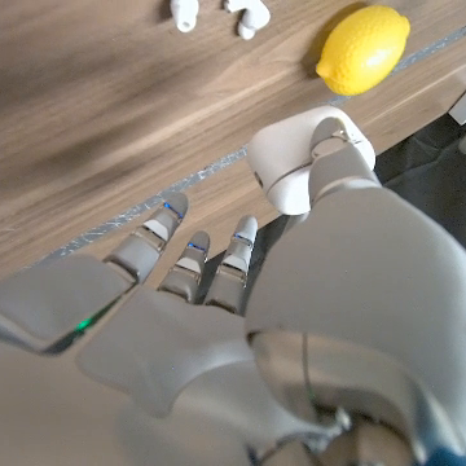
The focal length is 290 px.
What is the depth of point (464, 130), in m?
0.753
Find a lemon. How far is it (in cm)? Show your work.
Position in the image: (364, 44)
Edges: (339, 24), (388, 73)
Span in the image = √((388 − 339)² + (73 − 24)²) = 69 px
Real span ≈ 5.7 cm
Distance from the camera = focal length × real span / span in the image = 290 × 5.7 / 69 = 24.0 cm
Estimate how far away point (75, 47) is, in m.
0.154
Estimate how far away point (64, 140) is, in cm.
19.1
